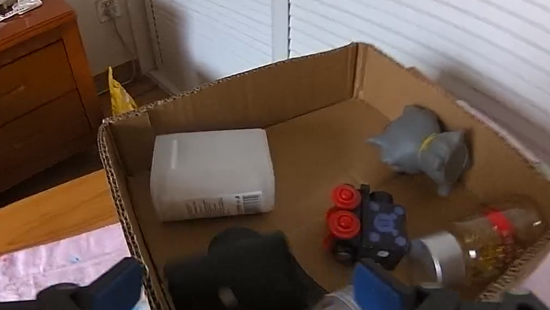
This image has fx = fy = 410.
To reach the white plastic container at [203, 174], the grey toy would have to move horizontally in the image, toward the left.
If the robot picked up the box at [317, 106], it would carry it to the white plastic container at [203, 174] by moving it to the left in the frame.
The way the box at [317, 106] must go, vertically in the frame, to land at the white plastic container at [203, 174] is down.
